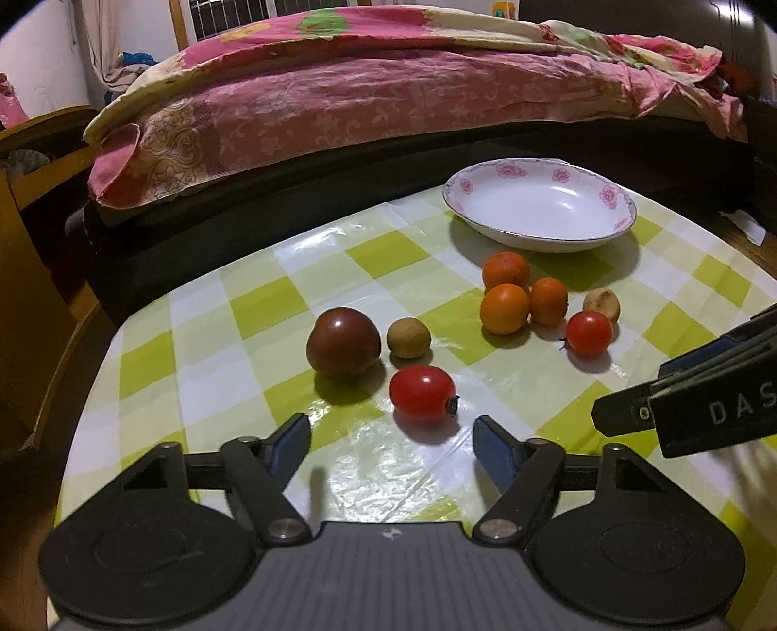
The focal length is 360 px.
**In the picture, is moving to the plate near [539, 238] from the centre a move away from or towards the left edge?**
away from

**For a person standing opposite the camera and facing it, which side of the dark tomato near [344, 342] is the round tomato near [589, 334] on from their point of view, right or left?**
left

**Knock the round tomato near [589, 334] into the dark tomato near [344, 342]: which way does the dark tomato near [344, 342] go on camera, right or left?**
left

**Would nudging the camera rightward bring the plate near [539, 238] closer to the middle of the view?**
yes

